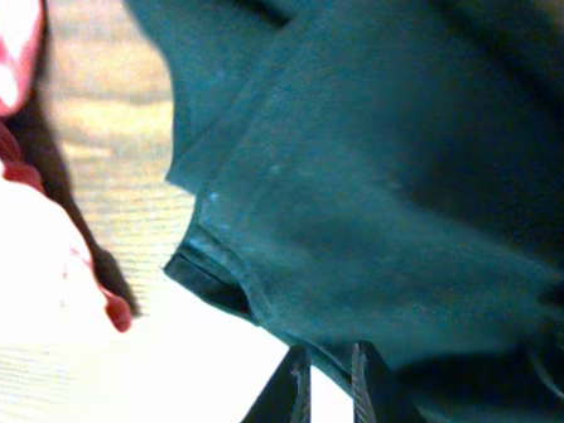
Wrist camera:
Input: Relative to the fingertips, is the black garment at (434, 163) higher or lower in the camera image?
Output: In the camera image, the black garment at (434, 163) appears higher than the fingertips.
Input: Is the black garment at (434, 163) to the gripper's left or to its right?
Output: To reach the black garment at (434, 163), the hand has to go right.
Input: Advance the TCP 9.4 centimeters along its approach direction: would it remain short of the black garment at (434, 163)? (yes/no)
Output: no
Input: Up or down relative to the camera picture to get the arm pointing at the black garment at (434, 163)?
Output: To face the black garment at (434, 163) head-on, the arm should shift in its camera frame up.
